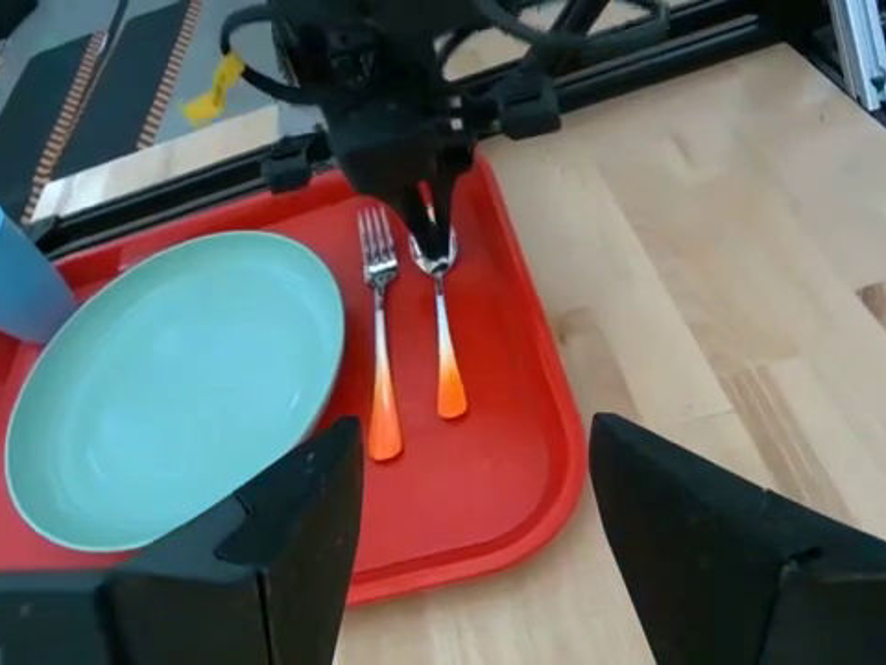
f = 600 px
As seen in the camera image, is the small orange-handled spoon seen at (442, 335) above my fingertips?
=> yes
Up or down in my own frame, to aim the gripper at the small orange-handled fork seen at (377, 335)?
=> down
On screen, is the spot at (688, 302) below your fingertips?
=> no
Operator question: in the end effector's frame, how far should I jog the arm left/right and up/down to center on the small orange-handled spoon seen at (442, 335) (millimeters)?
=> right by 1 millimeter, then down by 77 millimeters
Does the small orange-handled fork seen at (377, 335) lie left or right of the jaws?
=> left
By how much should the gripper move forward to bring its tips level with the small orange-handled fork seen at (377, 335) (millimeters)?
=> 290 millimeters
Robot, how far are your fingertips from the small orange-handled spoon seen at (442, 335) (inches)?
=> 11.2 inches
